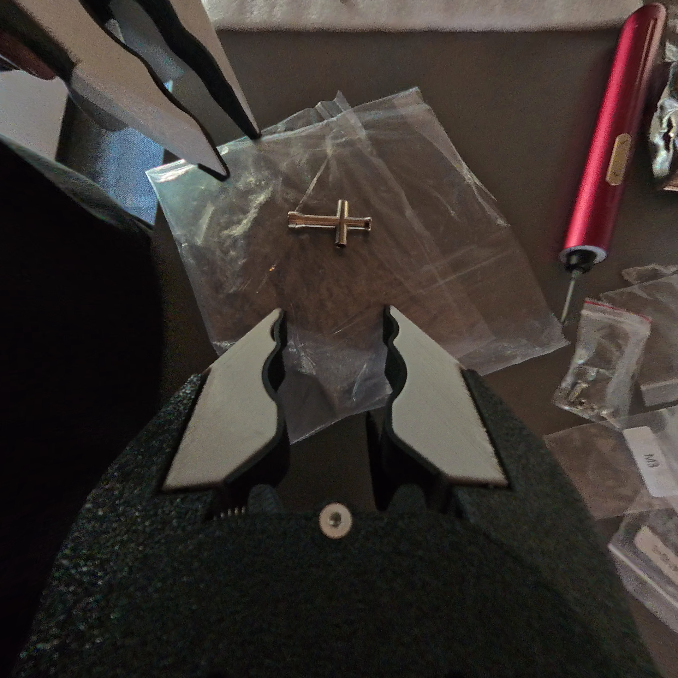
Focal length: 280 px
The surface at (432, 84) has a depth from the camera of 17.7 centimeters.
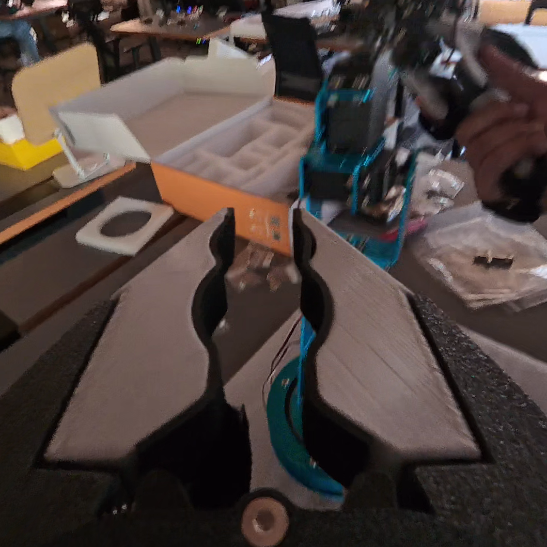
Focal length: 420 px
The surface at (544, 45) has a depth from the camera of 222.1 centimeters.
